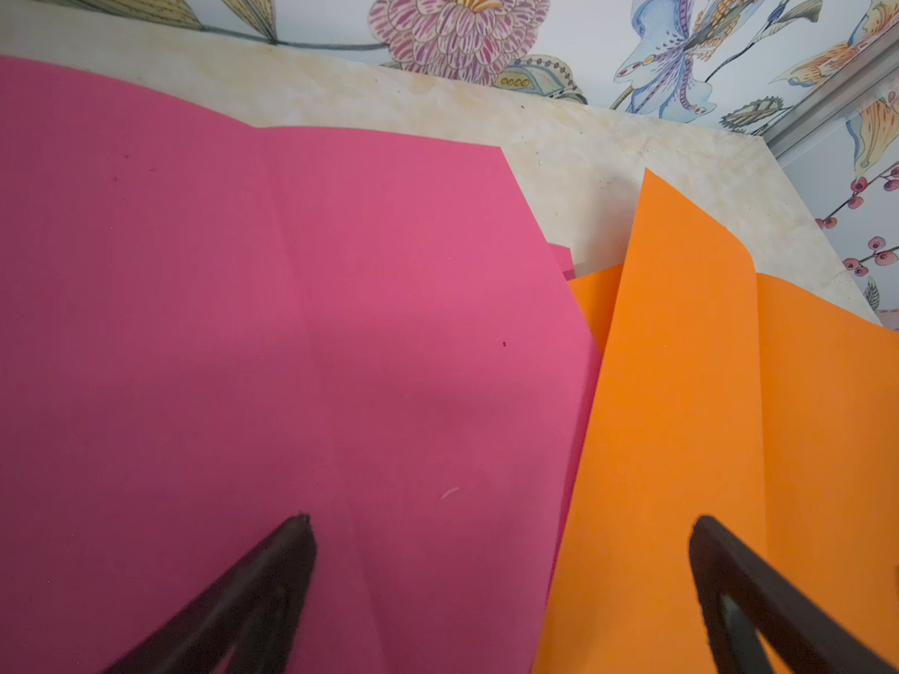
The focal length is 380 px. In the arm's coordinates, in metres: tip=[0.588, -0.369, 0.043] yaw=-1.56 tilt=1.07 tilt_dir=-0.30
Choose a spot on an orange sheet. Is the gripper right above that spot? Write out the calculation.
Orange sheet: pixel (701, 404)
Going straight down, the gripper lands at: (466, 543)
Error right in the picture: about 0.098 m
Error up in the picture: about 0.048 m
Picture right, in the arm's axes = (cos(yaw), sin(yaw)) = (cos(-1.56), sin(-1.56)) = (0.011, -1.000)
Picture up, in the arm's axes = (-sin(yaw), cos(yaw)) = (1.000, 0.011)
Move = error right * picture right + error up * picture up = 0.098 * (0.011, -1.000) + 0.048 * (1.000, 0.011) = (0.049, -0.097) m
Goal = tip + move = (0.588, -0.369) + (0.049, -0.097) = (0.637, -0.466) m
Distance to move = sqrt(0.049^2 + (-0.097)^2) = 0.109 m
Lined up (within 0.02 m)? 0.109 >= 0.02, so no
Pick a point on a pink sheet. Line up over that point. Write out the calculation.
Pink sheet: pixel (257, 315)
Going straight down, the gripper lands at: (466, 543)
Error right in the picture: about -0.067 m
Error up in the picture: about 0.054 m
Picture right, in the arm's axes = (cos(yaw), sin(yaw)) = (cos(-1.56), sin(-1.56)) = (0.011, -1.000)
Picture up, in the arm's axes = (-sin(yaw), cos(yaw)) = (1.000, 0.011)
Move = error right * picture right + error up * picture up = -0.067 * (0.011, -1.000) + 0.054 * (1.000, 0.011) = (0.053, 0.068) m
Goal = tip + move = (0.588, -0.369) + (0.053, 0.068) = (0.641, -0.301) m
Distance to move = sqrt(0.053^2 + 0.068^2) = 0.086 m
Lined up before the move (within 0.02 m)? 0.086 >= 0.02, so no
